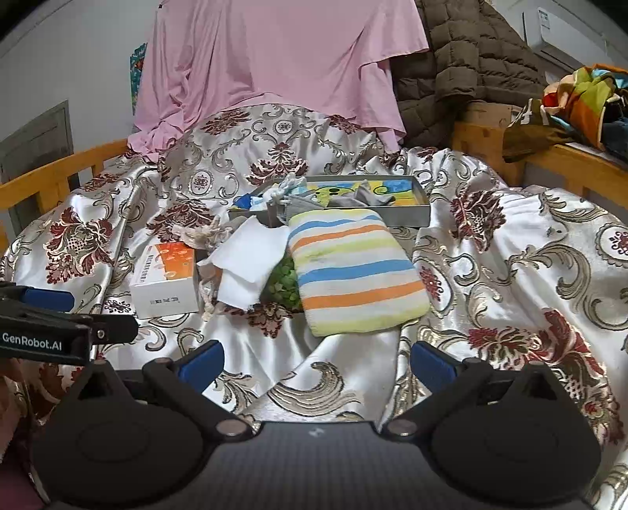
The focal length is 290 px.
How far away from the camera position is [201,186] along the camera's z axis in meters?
0.657

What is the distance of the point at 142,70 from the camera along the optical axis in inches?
35.78

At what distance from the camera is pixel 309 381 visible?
0.189 metres

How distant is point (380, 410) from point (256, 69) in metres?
1.233

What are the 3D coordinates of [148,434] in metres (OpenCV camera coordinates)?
(-0.035, 0.033, 0.046)

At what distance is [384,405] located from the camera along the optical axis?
18.0 centimetres

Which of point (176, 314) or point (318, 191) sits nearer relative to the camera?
point (176, 314)

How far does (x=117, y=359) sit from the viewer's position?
0.216m

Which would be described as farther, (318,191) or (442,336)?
(318,191)

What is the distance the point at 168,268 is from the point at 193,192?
0.408 m

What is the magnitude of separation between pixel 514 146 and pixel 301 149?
52.7cm

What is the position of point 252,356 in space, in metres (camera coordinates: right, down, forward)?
(-0.062, 0.079, 0.267)

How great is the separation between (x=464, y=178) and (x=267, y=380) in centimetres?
53.8

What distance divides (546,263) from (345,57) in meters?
1.137

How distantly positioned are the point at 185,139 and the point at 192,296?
2.270 feet

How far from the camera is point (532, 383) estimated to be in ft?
0.224

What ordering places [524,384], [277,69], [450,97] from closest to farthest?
[524,384]
[450,97]
[277,69]

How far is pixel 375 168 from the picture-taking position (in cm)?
71.3

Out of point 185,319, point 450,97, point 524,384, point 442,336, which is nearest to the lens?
point 524,384

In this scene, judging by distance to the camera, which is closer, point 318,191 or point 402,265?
point 402,265

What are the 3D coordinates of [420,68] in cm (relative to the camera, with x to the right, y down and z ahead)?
(32.7, -65.2, 71.5)

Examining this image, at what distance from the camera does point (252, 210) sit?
50.0cm

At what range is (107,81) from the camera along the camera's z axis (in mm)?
958
